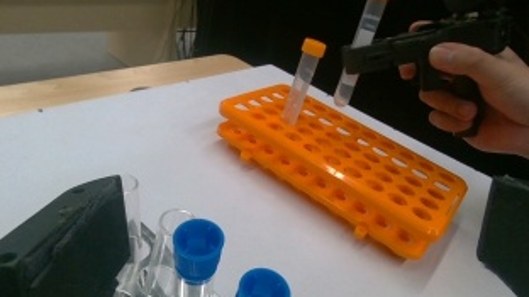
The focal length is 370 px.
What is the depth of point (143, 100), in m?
0.448
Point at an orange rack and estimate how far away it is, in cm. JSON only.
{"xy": [377, 185], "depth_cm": 32.9}
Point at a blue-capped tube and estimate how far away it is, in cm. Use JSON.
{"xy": [263, 291], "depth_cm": 10.5}
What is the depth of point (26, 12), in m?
1.335
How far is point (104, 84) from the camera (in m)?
0.496
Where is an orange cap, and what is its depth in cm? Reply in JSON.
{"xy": [312, 46], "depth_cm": 33.8}
